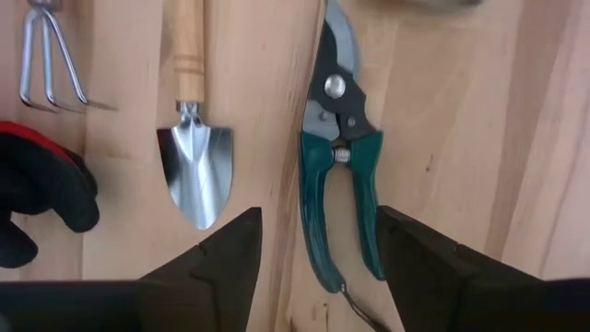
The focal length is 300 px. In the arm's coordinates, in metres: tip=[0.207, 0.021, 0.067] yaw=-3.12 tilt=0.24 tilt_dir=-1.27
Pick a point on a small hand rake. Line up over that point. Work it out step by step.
Small hand rake: pixel (47, 59)
Spot straight below the gripper: (318, 186)
Error right in the picture ~ -0.151 m
Error up in the picture ~ 0.071 m
Picture right, in the arm's axes = (cos(yaw), sin(yaw)) = (cos(-3.12), sin(-3.12)) = (-1.000, -0.022)
Picture up, in the arm's axes = (-sin(yaw), cos(yaw)) = (0.022, -1.000)
Move = error right * picture right + error up * picture up = -0.151 * (-1.000, -0.022) + 0.071 * (0.022, -1.000) = (0.153, -0.068) m
Goal = tip + move = (0.207, 0.021) + (0.153, -0.068) = (0.360, -0.047) m
Length of the move = sqrt(0.153**2 + (-0.068)**2) = 0.167 m
Already lined up (within 0.02 m)? 0.167 >= 0.02, so no
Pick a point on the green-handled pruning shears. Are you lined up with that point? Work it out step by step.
Green-handled pruning shears: pixel (366, 171)
Spot straight below the gripper: (318, 186)
Error right in the picture ~ 0.028 m
Error up in the picture ~ 0.008 m
Picture right, in the arm's axes = (cos(yaw), sin(yaw)) = (cos(-3.12), sin(-3.12)) = (-1.000, -0.022)
Picture up, in the arm's axes = (-sin(yaw), cos(yaw)) = (0.022, -1.000)
Move = error right * picture right + error up * picture up = 0.028 * (-1.000, -0.022) + 0.008 * (0.022, -1.000) = (-0.028, -0.009) m
Goal = tip + move = (0.207, 0.021) + (-0.028, -0.009) = (0.179, 0.012) m
Length of the move = sqrt((-0.028)**2 + (-0.009)**2) = 0.029 m
Lined up (within 0.02 m)? 0.029 >= 0.02, so no
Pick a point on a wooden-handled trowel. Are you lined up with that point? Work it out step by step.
Wooden-handled trowel: pixel (195, 139)
Spot straight below the gripper: (318, 186)
Error right in the picture ~ -0.073 m
Error up in the picture ~ 0.027 m
Picture right, in the arm's axes = (cos(yaw), sin(yaw)) = (cos(-3.12), sin(-3.12)) = (-1.000, -0.022)
Picture up, in the arm's axes = (-sin(yaw), cos(yaw)) = (0.022, -1.000)
Move = error right * picture right + error up * picture up = -0.073 * (-1.000, -0.022) + 0.027 * (0.022, -1.000) = (0.074, -0.025) m
Goal = tip + move = (0.207, 0.021) + (0.074, -0.025) = (0.281, -0.004) m
Length of the move = sqrt(0.074**2 + (-0.025)**2) = 0.078 m
Lined up (within 0.02 m)? 0.078 >= 0.02, so no
